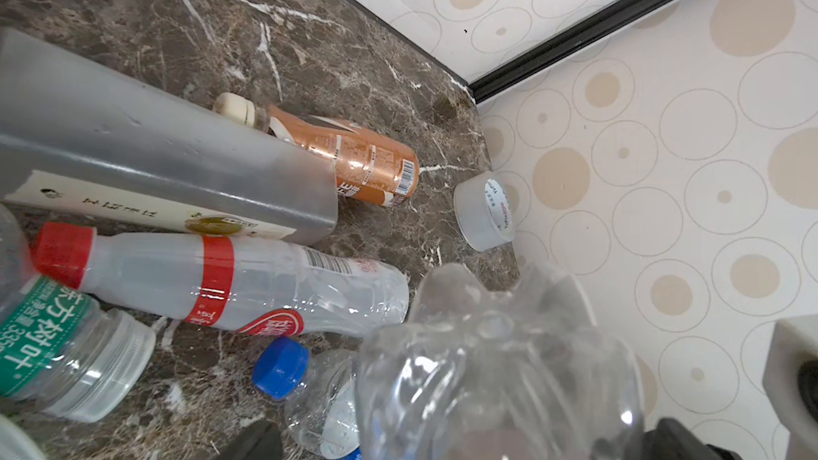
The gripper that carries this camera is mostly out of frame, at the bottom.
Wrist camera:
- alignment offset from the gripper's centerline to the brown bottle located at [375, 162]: 6.9 centimeters to the left; 3.3 centimeters down
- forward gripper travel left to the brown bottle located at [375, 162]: 26.2 centimeters
